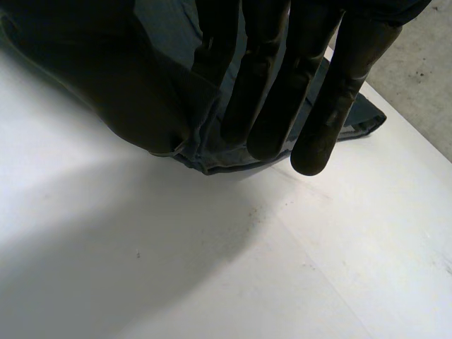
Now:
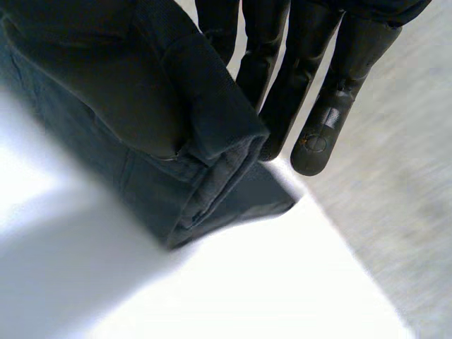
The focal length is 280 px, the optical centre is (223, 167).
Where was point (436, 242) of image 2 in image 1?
out of view
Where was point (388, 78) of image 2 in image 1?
out of view
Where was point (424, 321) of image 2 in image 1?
out of view
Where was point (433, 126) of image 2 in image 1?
out of view
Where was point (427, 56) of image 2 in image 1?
out of view
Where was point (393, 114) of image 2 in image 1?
out of view
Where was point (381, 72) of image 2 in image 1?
out of view
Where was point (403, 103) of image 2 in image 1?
out of view
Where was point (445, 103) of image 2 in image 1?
out of view
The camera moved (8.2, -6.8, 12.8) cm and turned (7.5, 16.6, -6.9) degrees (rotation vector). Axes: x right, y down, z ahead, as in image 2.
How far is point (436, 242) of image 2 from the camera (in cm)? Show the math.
Same point in image 1: out of view, so can't triangulate
Depth by eye ≈ 45.6 cm
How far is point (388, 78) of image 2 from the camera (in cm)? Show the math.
Same point in image 1: out of view, so can't triangulate
Depth by eye ≈ 46.3 cm
